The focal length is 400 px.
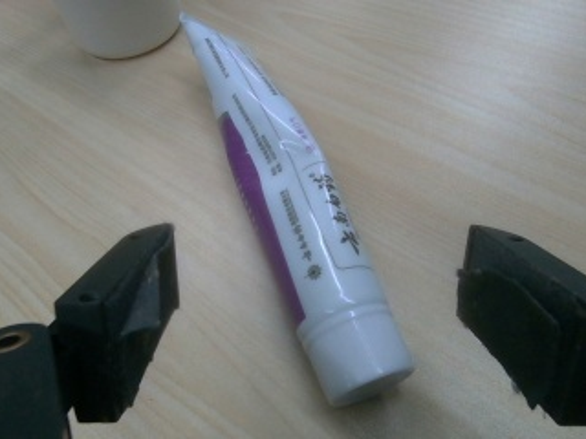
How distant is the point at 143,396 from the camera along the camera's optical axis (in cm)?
13.3

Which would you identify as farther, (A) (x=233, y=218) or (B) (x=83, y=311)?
(A) (x=233, y=218)

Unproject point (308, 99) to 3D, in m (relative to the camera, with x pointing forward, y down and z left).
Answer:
(0.209, -0.063, -0.008)

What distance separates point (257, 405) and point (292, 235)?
57mm

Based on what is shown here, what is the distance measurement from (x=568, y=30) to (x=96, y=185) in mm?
266

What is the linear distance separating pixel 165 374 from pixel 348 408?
0.207ft

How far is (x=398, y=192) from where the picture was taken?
0.563 ft

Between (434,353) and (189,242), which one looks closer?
(434,353)

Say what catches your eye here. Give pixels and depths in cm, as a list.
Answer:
- toothpaste tube [288,192]: 14.1 cm

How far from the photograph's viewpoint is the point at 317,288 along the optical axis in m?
0.12

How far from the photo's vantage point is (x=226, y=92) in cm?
17.3

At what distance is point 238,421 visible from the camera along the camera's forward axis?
0.416 feet

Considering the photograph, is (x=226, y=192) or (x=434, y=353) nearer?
(x=434, y=353)

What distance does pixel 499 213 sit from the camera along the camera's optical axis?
0.534 feet

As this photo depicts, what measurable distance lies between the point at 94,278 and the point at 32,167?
16.7 centimetres

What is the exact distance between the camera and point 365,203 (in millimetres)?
170

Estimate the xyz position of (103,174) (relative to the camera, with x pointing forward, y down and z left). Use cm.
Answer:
(19.1, -2.2, 9.3)

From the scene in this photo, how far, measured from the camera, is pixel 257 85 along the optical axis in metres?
0.17
